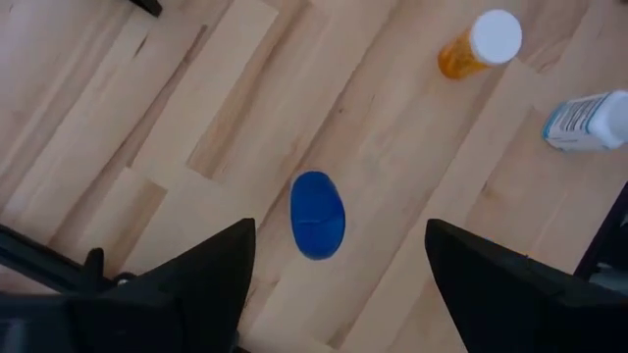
longest side of the blue lid located at [317, 210]:
6.8 centimetres
gripper opening for the blue lid located at [317, 210]:
4.0 centimetres
the blue lid located at [317, 210] distance from lens:
23.2 centimetres
the white cap located at [496, 35] depth from viewpoint:
26.8 centimetres
real distance the blue lid located at [317, 210] to the white cap located at [496, 35]:
21.4 centimetres
